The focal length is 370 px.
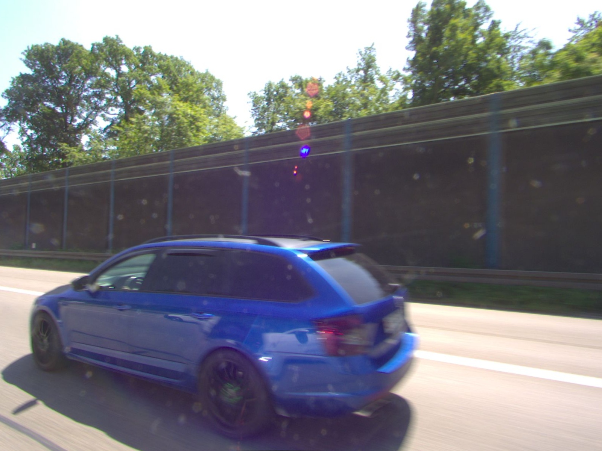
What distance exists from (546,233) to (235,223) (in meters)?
9.50

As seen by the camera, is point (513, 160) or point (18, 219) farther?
point (18, 219)

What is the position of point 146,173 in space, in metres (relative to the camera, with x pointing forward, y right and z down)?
(16.39, -7.04, -2.25)

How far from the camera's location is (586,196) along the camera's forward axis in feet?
29.4

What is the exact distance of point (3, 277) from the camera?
41.2ft

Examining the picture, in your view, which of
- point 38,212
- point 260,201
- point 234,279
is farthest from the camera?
point 38,212

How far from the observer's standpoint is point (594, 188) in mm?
8905

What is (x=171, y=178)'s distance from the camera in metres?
15.6

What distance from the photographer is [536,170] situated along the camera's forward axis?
944 cm

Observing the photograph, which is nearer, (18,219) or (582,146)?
(582,146)

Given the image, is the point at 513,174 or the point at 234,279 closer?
the point at 234,279

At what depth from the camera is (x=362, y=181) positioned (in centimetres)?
1149

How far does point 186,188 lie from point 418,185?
9177 mm

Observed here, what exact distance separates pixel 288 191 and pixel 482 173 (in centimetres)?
586

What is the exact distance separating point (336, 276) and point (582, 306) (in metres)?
7.94

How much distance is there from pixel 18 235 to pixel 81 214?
262 inches

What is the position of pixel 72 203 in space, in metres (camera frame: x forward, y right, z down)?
(18.97, -12.20, -1.15)

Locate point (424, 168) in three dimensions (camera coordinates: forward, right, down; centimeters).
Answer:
(1067, 345, -154)

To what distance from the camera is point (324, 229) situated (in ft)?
39.3

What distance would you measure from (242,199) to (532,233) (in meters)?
9.04

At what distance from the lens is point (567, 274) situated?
29.6 feet

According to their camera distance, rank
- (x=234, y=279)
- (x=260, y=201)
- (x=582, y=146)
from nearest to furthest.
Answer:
(x=234, y=279) → (x=582, y=146) → (x=260, y=201)

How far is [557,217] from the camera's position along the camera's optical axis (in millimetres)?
9165
